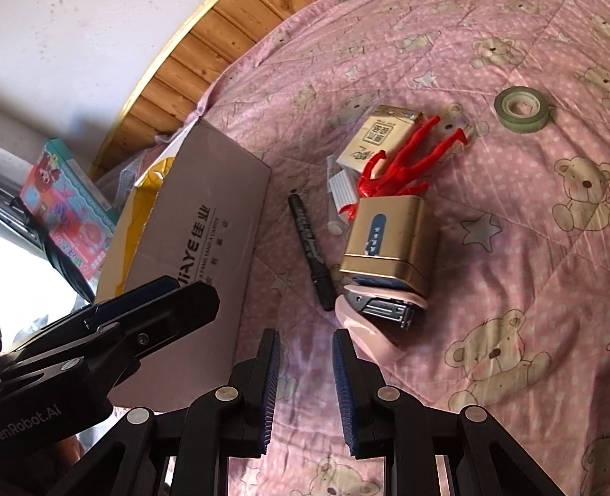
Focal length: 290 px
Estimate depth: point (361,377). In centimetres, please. ~9 cm
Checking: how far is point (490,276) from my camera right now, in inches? ~6 in
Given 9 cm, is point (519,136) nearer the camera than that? no
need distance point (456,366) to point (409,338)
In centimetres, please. ~4 cm
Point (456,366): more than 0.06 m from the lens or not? yes
